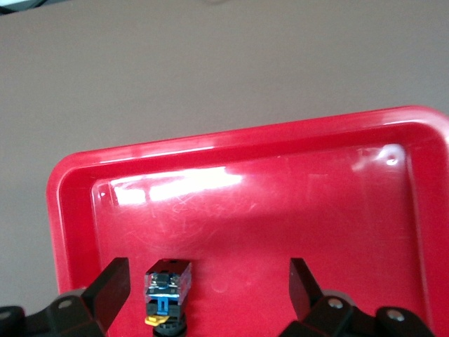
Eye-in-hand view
[request] How far is the red tray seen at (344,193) from the end effector fingertips?
(a) 0.070m
(b) 0.137m
(c) 0.036m
[reply] b
